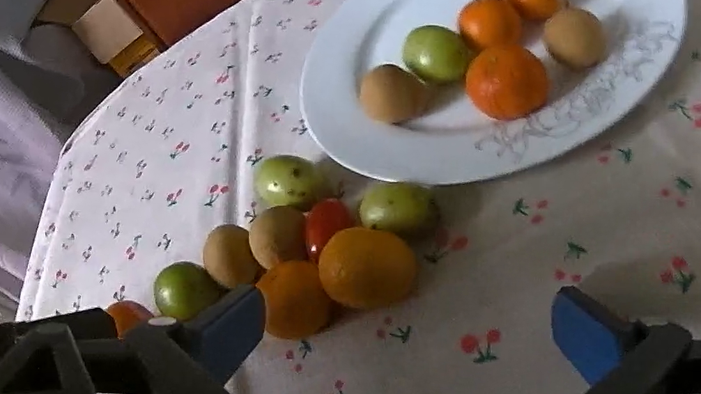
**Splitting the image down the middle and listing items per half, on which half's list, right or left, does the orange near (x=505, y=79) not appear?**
left

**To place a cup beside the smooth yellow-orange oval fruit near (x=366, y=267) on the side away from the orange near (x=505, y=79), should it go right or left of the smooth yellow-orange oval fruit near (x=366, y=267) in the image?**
left

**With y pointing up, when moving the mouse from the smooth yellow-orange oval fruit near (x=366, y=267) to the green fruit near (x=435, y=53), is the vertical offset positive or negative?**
positive

